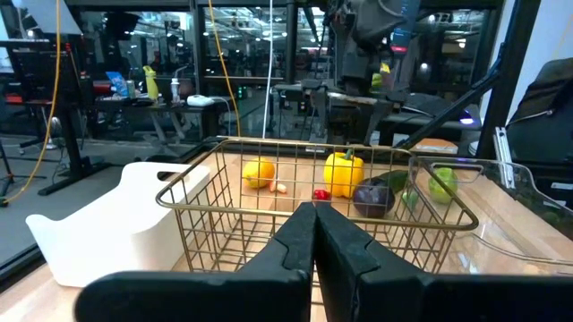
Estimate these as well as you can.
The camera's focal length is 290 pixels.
How far does point (237,20) lie from the point of view of this shot? Give it in centimeters.

315

Straight-line distance, point (48,173) to point (237,20)? Give it in centimeters.

254

Which of the two, point (238,28) or point (76,198), is further from the camera?

point (238,28)

which of point (504,56) and point (167,125) does the camera see from farther away

point (167,125)

